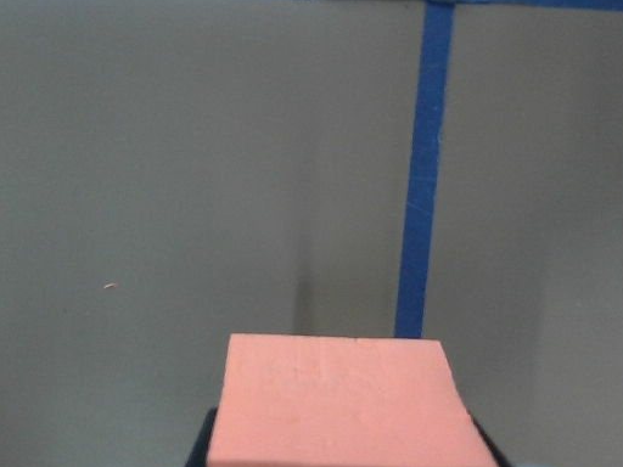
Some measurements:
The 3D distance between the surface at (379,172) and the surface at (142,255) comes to 9 cm.
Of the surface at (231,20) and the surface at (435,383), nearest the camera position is the surface at (435,383).
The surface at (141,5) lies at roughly 20 cm from the camera.
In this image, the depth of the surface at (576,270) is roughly 20 cm.
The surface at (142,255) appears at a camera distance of 21 cm.
